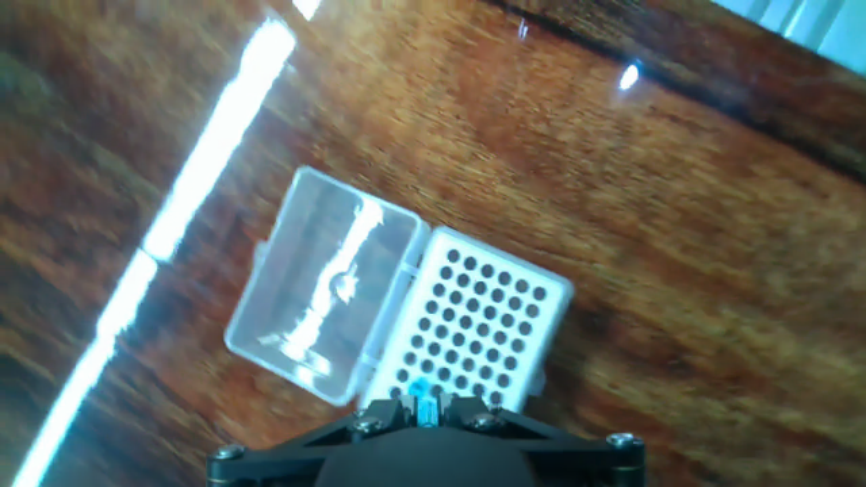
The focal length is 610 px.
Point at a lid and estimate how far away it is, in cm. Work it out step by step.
Pixel: (338, 261)
Endpoints: (287, 377), (368, 194)
Span in pixels = sqrt((368 - 287)**2 + (377 - 194)**2) = 200 px
Actual span ~ 13.3 cm
Depth = focal length * actual span / span in pixels = 610 * 13.3 / 200 = 40.6 cm
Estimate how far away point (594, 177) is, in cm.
39.3
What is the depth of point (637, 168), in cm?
39.0
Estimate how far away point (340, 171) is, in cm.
41.2
